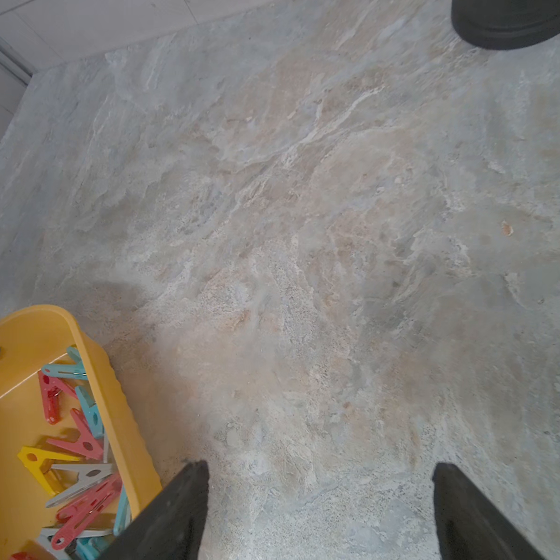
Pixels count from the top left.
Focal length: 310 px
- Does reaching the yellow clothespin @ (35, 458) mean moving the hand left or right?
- Left.
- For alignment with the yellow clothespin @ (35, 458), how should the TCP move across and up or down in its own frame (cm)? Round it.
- 25 cm to the left; 15 cm down.
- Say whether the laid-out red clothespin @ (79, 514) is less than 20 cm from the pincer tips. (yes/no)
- No.
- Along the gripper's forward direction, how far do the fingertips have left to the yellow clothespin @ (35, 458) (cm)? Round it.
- 12 cm.
